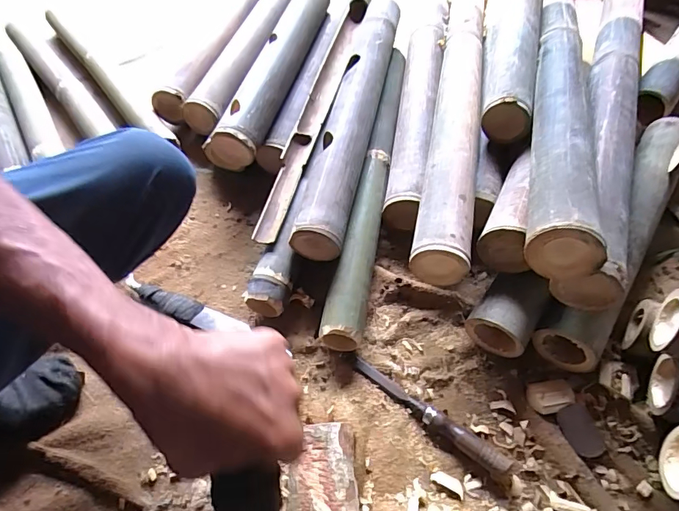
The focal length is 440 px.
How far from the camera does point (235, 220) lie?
739mm

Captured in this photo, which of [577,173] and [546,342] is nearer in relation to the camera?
[577,173]

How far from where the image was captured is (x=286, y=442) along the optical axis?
0.267 metres

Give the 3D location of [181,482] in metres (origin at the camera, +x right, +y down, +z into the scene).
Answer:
(-0.190, 0.273, 0.526)

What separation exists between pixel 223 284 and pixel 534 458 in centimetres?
47.9

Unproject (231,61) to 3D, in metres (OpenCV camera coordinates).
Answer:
(-0.216, -0.389, 0.873)

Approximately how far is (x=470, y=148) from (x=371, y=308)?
273 mm

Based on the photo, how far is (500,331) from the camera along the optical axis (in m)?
0.553

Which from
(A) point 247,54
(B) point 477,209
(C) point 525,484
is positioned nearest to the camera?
(C) point 525,484

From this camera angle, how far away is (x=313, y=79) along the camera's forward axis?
2.748 feet

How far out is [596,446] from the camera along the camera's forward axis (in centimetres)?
51.2

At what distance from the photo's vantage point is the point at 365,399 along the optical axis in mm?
564

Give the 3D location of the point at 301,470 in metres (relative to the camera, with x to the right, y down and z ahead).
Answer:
(-0.041, 0.230, 0.469)

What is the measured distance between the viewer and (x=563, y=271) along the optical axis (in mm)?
461

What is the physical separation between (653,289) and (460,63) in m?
0.479

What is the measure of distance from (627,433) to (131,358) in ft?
1.826

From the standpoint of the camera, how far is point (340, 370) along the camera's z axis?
0.592 m

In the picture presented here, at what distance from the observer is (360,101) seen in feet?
2.403

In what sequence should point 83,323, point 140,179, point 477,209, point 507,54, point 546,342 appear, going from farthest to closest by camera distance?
point 507,54, point 477,209, point 546,342, point 140,179, point 83,323

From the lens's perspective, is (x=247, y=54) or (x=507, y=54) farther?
(x=247, y=54)

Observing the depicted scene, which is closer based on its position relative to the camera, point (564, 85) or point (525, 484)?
point (525, 484)

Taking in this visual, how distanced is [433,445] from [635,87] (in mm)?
619

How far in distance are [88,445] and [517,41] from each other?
0.878m
